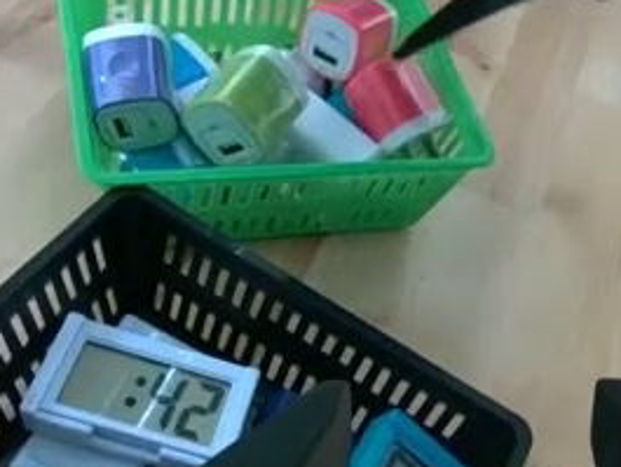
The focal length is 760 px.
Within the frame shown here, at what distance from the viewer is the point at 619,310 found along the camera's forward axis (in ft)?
1.103

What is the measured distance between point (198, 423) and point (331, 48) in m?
0.167

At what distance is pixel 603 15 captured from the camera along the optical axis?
48.3cm

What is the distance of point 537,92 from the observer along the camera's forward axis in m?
0.419

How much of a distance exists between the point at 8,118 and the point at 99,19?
0.185 ft

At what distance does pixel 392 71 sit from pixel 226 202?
89 millimetres

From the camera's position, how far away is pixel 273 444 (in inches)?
3.22

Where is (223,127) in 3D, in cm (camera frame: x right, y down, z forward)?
(-3.0, -3.7, 27.8)

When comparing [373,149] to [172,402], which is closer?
[172,402]

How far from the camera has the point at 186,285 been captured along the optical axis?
263 millimetres

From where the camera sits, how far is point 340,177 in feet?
0.930

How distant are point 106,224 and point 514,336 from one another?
6.74 inches

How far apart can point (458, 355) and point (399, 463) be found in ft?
0.267

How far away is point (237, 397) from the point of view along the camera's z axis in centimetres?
23.9

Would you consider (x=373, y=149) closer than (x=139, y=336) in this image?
No

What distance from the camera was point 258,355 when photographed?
0.876ft

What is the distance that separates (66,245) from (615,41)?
0.373 m

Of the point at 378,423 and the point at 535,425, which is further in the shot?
the point at 535,425

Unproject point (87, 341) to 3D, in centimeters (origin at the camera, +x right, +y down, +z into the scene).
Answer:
(-6.8, 3.4, 24.2)

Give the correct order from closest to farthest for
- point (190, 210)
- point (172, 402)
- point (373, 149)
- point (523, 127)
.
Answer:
1. point (172, 402)
2. point (190, 210)
3. point (373, 149)
4. point (523, 127)

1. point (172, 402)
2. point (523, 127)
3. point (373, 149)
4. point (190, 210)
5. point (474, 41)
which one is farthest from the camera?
point (474, 41)

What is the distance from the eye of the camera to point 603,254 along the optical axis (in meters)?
0.356

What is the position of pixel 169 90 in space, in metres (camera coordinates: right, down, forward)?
(-0.049, -0.051, 0.283)
